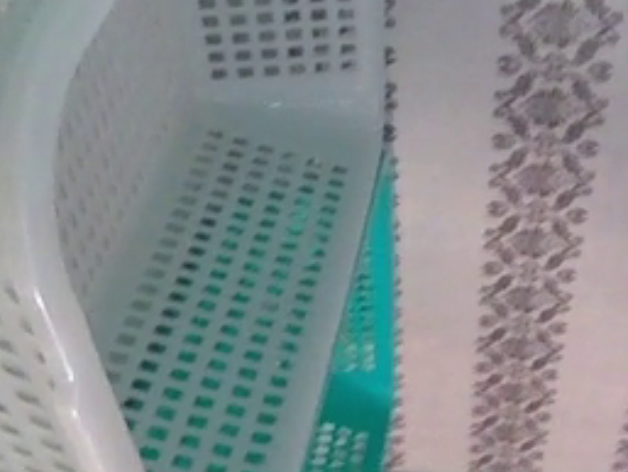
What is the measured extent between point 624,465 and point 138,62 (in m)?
0.602

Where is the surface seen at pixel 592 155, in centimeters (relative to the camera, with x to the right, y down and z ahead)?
(18.3, -5.3, 62.6)

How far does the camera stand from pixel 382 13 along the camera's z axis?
0.523 meters

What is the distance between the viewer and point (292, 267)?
0.481m

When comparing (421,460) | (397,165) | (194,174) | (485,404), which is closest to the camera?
(194,174)

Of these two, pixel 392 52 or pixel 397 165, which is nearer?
pixel 392 52

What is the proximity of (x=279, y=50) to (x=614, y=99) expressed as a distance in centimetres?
21.4

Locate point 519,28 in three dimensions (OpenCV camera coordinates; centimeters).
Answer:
(12.2, -12.2, 57.6)

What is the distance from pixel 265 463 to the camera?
0.404 metres

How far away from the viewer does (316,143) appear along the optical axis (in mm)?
543

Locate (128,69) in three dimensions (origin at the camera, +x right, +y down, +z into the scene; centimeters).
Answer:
(-8.2, -7.3, 45.8)

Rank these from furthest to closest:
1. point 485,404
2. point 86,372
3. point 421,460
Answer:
point 421,460 → point 485,404 → point 86,372

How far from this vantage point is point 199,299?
45.8 cm

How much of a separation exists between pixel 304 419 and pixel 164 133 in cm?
17.1

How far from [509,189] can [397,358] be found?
0.210m

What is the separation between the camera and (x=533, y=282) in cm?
71.7

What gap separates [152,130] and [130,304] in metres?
0.093

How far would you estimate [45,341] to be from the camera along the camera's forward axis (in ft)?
0.629

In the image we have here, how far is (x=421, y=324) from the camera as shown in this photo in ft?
2.541

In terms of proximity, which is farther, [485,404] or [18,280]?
[485,404]

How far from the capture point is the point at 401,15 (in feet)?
1.929

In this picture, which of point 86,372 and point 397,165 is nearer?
point 86,372

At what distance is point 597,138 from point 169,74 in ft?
0.905
